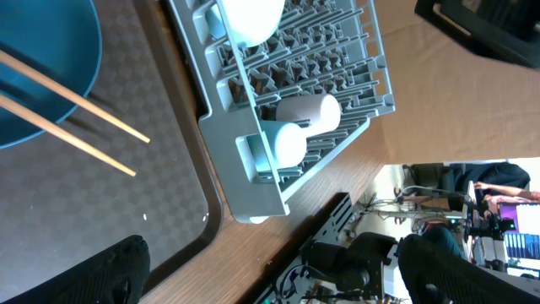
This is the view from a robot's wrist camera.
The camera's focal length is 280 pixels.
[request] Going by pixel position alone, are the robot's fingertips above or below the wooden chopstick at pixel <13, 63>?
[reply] below
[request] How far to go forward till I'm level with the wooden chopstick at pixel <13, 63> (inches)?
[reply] 5.4
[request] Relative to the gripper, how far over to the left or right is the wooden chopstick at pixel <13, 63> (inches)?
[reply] left: 7.4
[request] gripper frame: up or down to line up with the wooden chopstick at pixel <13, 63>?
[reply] up
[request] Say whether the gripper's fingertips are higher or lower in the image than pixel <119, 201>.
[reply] lower
